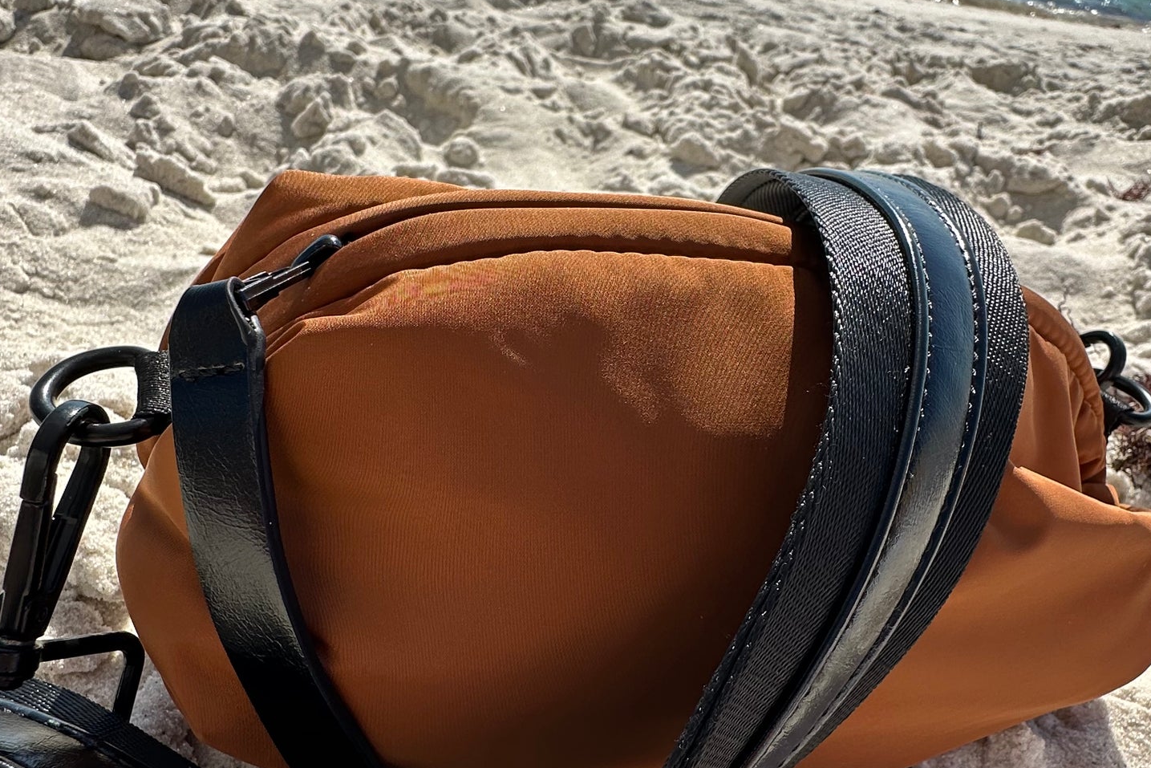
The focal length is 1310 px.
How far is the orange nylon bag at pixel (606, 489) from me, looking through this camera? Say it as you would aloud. Ten inches
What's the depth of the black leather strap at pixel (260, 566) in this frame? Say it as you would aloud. Ten inches
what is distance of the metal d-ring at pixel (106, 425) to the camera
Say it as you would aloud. Ten inches
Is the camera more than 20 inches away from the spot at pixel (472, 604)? No
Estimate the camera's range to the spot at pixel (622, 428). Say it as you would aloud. Ten inches
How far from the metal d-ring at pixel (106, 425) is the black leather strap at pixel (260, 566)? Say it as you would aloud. Two inches
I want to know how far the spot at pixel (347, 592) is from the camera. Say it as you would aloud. Ten inches
